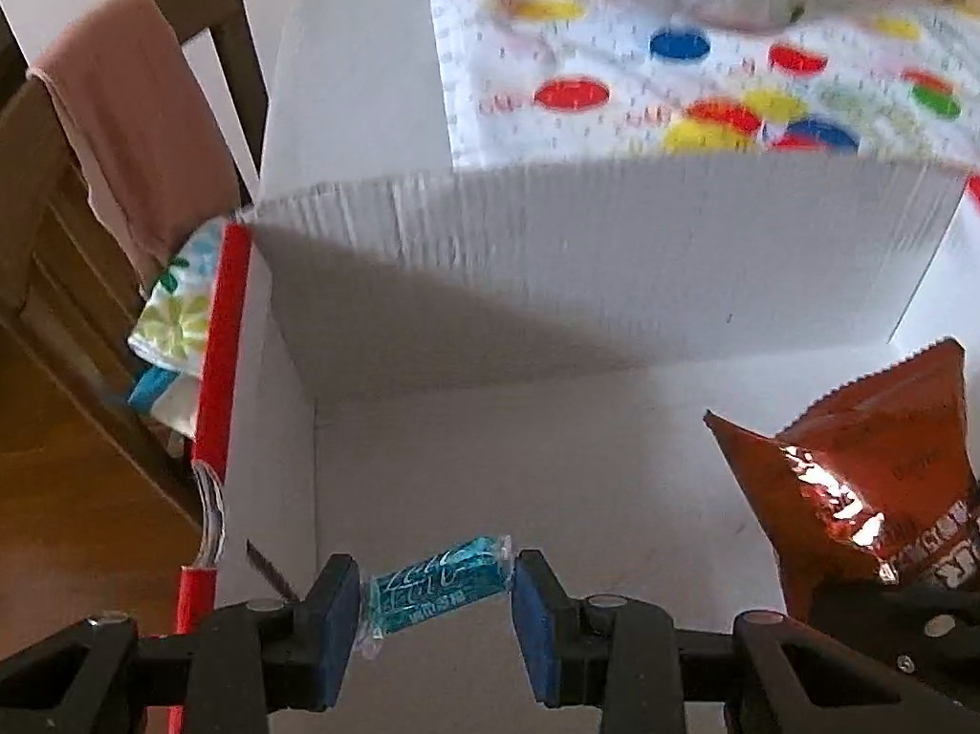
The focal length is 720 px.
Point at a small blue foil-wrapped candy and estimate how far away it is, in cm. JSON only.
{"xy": [439, 593], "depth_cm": 14.2}
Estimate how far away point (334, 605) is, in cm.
11.0
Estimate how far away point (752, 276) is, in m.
0.258
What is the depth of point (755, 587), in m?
0.240
